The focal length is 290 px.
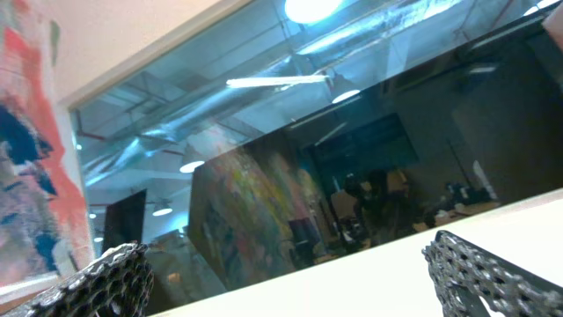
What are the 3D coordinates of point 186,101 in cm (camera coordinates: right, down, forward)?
(-35.9, -21.7, 111.3)

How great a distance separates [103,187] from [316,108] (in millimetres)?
938

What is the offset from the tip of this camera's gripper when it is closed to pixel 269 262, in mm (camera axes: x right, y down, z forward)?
(-29, 300, 810)

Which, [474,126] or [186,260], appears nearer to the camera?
[474,126]

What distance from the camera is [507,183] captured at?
706 millimetres

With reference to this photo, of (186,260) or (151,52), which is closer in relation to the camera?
(186,260)

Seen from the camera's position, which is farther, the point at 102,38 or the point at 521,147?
the point at 102,38

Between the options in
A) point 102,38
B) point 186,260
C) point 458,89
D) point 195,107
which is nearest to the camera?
point 458,89

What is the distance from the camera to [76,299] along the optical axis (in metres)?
0.07

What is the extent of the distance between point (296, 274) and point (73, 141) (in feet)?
3.71

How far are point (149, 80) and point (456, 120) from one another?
110.8 cm

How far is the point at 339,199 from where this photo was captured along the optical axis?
845 mm

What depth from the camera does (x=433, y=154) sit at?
30.15 inches

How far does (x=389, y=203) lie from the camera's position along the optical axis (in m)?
0.79

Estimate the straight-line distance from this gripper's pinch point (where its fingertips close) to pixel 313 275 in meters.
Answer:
0.76

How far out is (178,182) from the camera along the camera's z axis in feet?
3.51

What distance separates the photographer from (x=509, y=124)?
71.4 centimetres

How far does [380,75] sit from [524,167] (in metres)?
0.44

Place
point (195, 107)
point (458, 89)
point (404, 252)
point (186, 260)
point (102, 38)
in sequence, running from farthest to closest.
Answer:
point (102, 38) > point (195, 107) > point (186, 260) > point (458, 89) > point (404, 252)

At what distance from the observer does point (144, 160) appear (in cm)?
113.7

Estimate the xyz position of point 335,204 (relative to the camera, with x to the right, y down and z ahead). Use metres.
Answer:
(0.168, 0.140, 0.847)

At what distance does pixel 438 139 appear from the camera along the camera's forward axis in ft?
2.51

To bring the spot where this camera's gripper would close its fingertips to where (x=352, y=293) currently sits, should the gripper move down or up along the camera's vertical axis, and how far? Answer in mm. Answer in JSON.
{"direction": "down", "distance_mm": 252}

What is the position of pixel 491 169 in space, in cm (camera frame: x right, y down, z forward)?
(53.9, 3.1, 71.7)

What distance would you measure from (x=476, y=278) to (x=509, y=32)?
92.5cm

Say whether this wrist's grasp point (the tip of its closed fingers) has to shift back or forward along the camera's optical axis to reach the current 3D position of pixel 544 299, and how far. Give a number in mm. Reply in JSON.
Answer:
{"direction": "back", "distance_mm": 39}

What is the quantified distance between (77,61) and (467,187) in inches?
60.07
